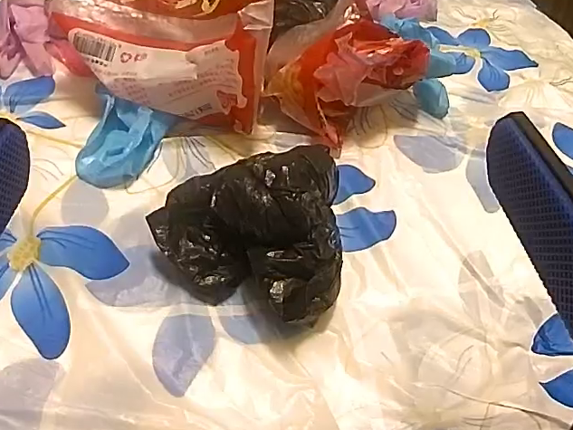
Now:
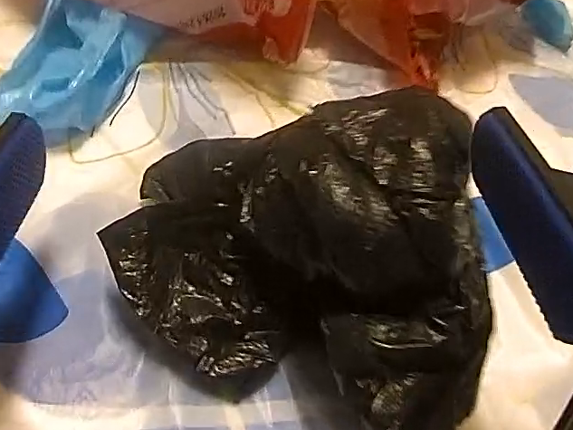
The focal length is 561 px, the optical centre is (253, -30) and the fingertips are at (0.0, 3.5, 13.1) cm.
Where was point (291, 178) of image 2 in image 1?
[231, 186]
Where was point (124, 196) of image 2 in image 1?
[156, 206]
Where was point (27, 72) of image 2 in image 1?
[97, 146]
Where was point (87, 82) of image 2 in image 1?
[134, 149]
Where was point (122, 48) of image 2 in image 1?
[152, 130]
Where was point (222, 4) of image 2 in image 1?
[209, 101]
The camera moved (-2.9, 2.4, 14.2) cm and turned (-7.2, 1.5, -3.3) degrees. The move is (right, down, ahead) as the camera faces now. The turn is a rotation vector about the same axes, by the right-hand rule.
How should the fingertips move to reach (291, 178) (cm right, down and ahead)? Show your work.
Same point in image 1: (231, 186)
Lens distortion: too large to triangulate
Depth by eye ≈ 10.5 cm
Right of the camera ≈ 0.7 cm
Down from the camera ≈ 4.1 cm
From the fingertips = (right, down, depth) − fingertips = (0.7, 4.1, 10.5) − (0.0, 3.5, 13.1) = (0.7, 0.6, -2.6) cm
Would closing now pinch that exact spot? maybe
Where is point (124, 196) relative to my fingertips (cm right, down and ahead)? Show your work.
Same point in image 1: (156, 206)
Lens distortion: too large to triangulate
Depth by eye ≈ 15.1 cm
Right of the camera ≈ -3.8 cm
Down from the camera ≈ 6.6 cm
From the fingertips = (right, down, depth) − fingertips = (-3.8, 6.6, 15.1) − (0.0, 3.5, 13.1) = (-3.8, 3.1, 2.0) cm
Would closing now pinch that exact spot? no
